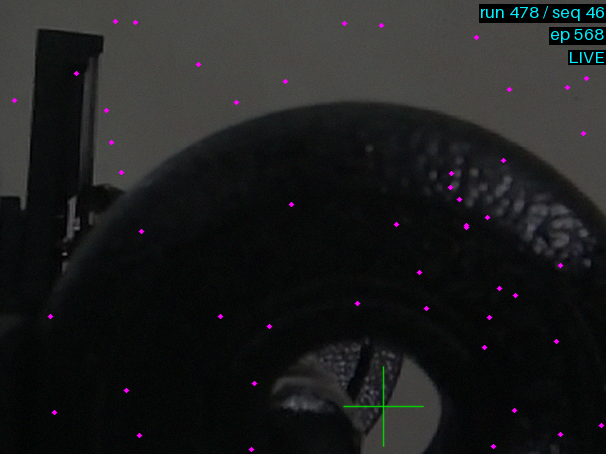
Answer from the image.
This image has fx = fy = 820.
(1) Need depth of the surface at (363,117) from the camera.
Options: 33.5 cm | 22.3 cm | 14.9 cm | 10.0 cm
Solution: 10.0 cm
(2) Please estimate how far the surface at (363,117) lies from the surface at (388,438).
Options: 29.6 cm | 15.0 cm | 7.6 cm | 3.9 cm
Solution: 29.6 cm
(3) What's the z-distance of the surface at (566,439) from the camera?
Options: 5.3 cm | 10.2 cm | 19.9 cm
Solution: 10.2 cm
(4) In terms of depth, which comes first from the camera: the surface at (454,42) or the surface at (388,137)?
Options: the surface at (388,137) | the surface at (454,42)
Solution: the surface at (388,137)
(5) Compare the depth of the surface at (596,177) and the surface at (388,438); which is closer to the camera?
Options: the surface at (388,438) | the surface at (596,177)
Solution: the surface at (596,177)
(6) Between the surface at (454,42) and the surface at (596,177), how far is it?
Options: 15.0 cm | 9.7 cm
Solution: 9.7 cm
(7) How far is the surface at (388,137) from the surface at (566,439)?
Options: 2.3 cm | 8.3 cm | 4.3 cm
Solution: 4.3 cm
